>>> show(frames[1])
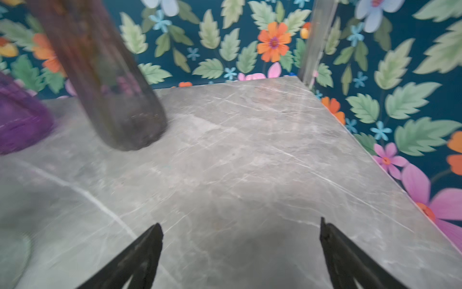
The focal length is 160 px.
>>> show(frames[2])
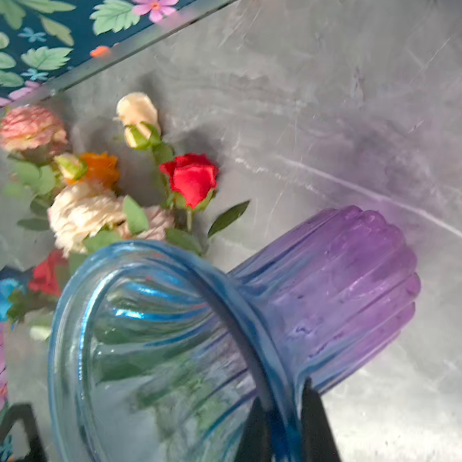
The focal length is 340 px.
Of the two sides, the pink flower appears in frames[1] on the right.
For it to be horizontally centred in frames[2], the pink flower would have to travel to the right.
